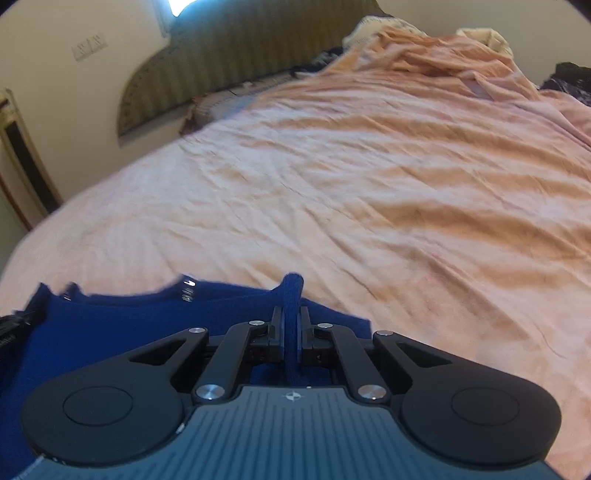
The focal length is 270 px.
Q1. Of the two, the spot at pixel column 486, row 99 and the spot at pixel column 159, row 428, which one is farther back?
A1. That's the spot at pixel column 486, row 99.

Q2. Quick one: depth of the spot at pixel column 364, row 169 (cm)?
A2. Depth: 29.2 centimetres.

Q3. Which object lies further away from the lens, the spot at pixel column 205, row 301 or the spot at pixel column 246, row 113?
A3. Farther: the spot at pixel column 246, row 113

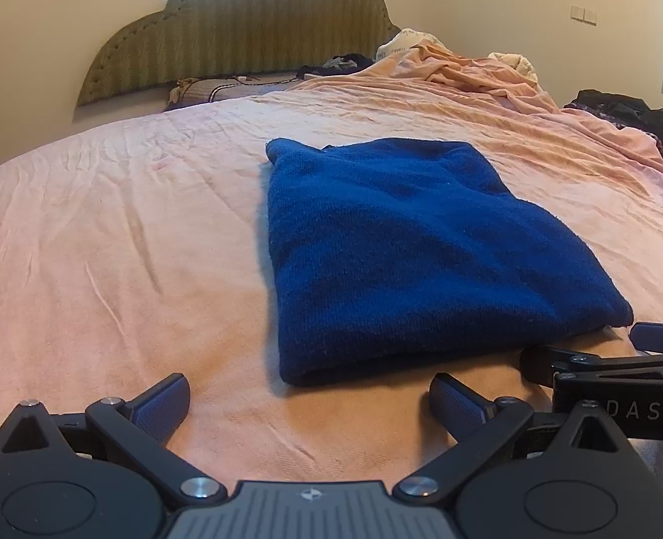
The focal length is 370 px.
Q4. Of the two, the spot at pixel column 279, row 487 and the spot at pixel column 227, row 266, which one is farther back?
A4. That's the spot at pixel column 227, row 266.

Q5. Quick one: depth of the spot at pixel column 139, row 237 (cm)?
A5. Depth: 23.1 centimetres.

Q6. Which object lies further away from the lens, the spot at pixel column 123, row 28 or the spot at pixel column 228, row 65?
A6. Farther: the spot at pixel column 228, row 65

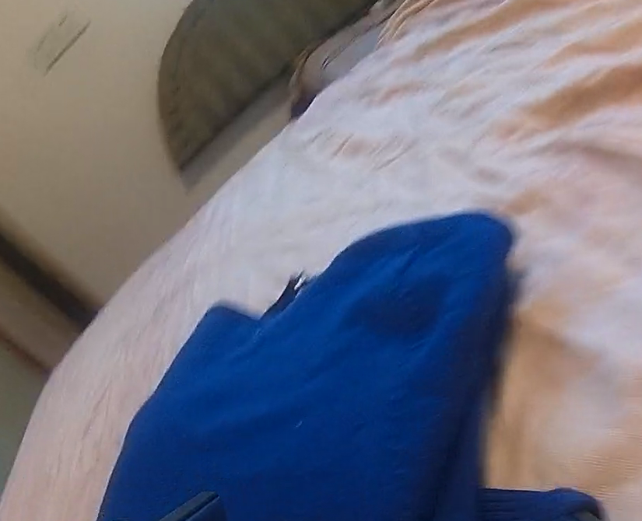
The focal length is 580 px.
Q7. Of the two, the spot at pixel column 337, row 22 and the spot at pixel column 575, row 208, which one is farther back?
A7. That's the spot at pixel column 337, row 22.

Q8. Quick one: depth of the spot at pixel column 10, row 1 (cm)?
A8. Depth: 134.5 centimetres.

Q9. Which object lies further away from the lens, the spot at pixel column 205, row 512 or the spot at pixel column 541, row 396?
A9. Farther: the spot at pixel column 541, row 396

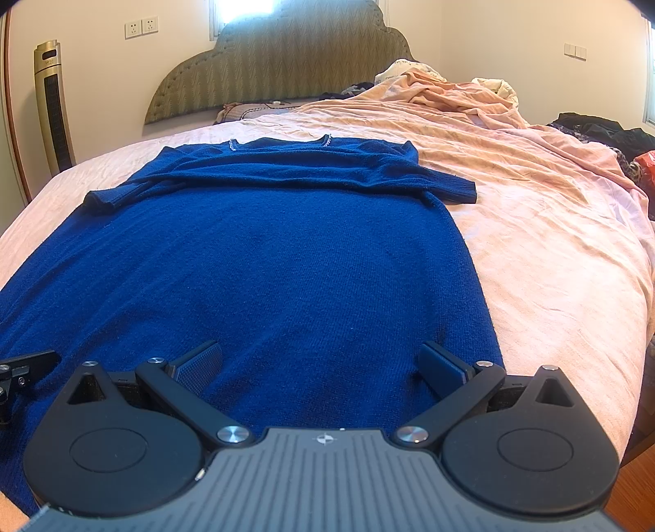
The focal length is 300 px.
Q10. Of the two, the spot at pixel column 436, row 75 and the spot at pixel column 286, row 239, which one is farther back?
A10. That's the spot at pixel column 436, row 75.

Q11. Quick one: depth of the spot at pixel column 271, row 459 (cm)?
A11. Depth: 4.9 centimetres.

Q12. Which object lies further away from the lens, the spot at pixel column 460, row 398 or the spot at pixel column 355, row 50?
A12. Farther: the spot at pixel column 355, row 50

